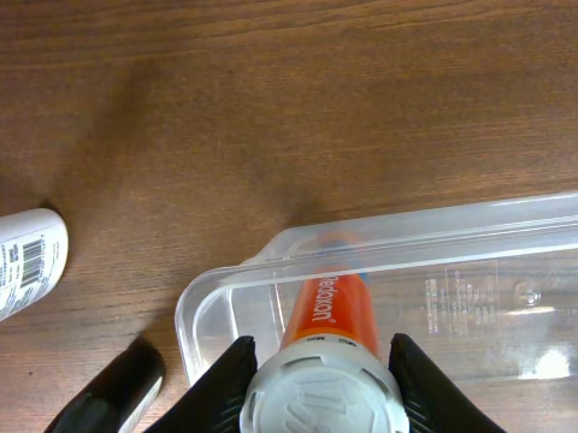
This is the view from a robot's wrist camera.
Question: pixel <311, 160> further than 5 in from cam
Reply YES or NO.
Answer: YES

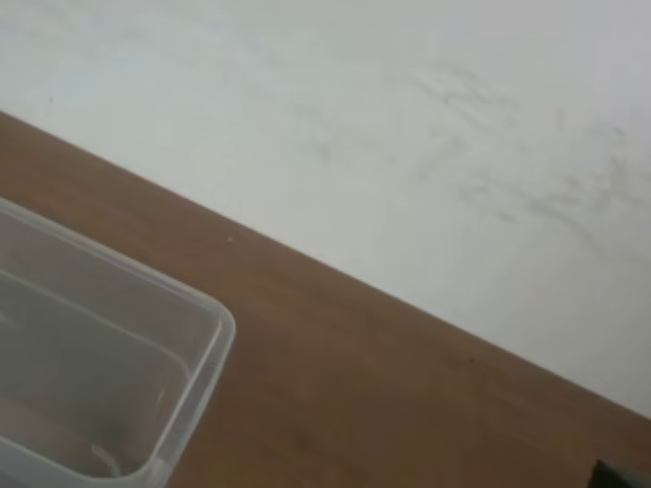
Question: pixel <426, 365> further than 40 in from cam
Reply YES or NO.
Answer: NO

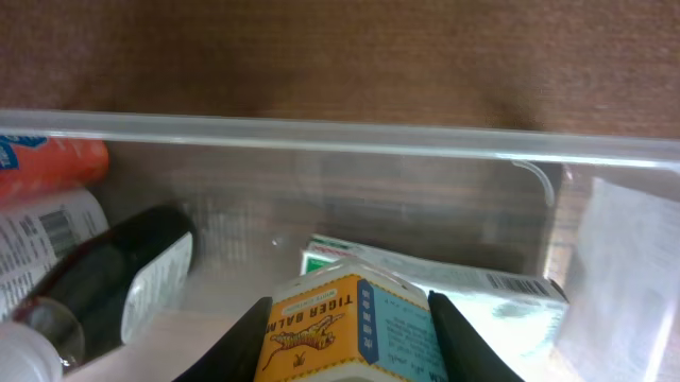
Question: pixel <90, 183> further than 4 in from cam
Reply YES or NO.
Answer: YES

